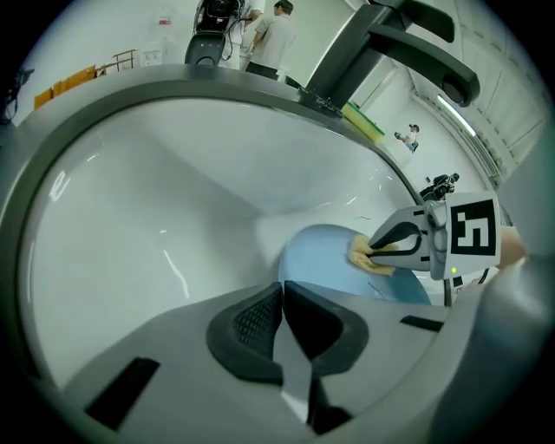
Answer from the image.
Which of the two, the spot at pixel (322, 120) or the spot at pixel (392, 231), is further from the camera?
the spot at pixel (392, 231)

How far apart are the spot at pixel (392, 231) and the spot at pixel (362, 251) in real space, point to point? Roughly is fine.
approximately 2 inches

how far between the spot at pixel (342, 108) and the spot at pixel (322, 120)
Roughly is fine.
approximately 4 inches

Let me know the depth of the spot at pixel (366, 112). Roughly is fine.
approximately 96 inches

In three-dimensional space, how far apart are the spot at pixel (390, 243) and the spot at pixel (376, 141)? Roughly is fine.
approximately 7 inches

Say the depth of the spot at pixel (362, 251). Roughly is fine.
approximately 7 inches

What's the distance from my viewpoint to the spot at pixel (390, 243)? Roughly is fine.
approximately 7 inches

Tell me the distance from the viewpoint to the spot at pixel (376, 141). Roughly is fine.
approximately 7 inches

